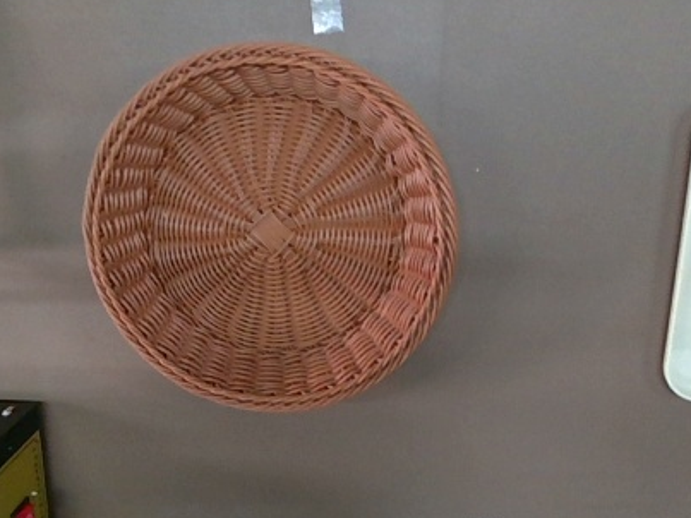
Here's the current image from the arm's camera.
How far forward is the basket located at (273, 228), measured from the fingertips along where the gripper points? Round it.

42cm

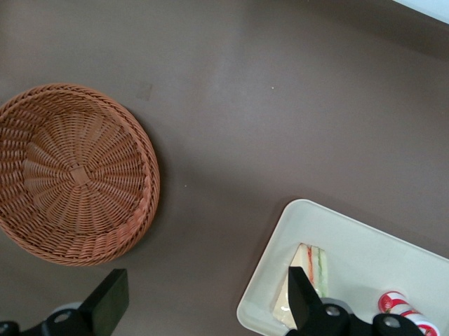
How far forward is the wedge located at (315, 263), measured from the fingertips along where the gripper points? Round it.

30cm

